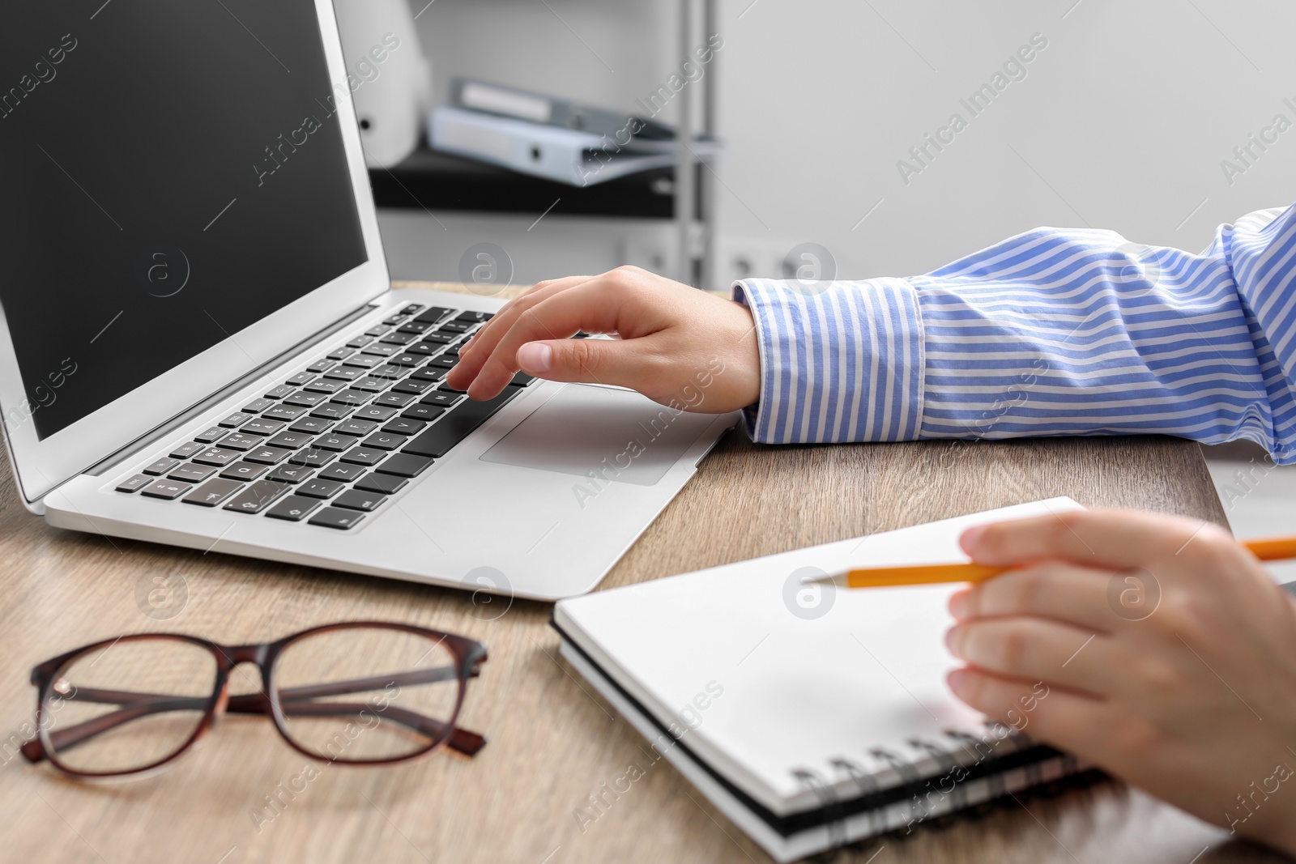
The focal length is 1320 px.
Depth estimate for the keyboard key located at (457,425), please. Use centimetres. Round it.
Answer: Roughly 57 centimetres.
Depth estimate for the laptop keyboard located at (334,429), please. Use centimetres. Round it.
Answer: Roughly 56 centimetres.
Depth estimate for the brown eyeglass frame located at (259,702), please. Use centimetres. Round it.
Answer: Roughly 41 centimetres.
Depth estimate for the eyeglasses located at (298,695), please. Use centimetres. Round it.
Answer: Roughly 41 centimetres.
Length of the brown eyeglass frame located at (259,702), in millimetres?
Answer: Around 135 millimetres long.
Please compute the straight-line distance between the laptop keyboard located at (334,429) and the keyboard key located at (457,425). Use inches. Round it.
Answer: Straight line: 2 inches.
